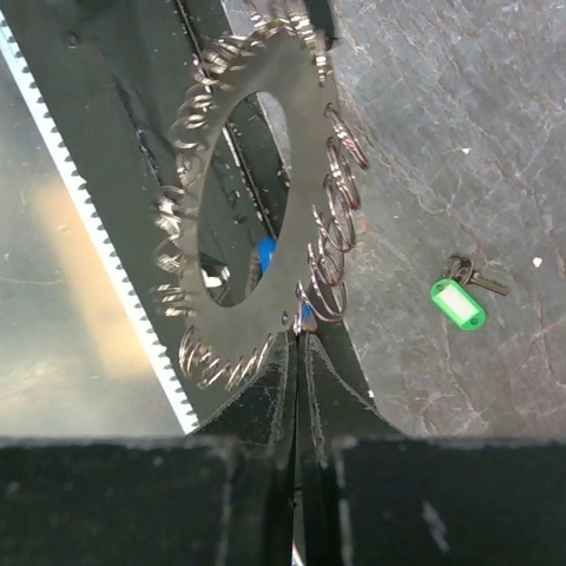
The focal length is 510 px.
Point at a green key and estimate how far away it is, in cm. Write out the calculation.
Location: (461, 307)
Edge pixels: (436, 282), (479, 326)
Span in the image = sqrt((479 - 436)^2 + (326 - 282)^2) = 62 px
Real span ≈ 4.8 cm
Distance = focal length * real span / span in the image = 510 * 4.8 / 62 = 39.5 cm
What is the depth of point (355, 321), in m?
0.392
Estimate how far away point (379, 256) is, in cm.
37.9
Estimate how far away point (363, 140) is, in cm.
35.9
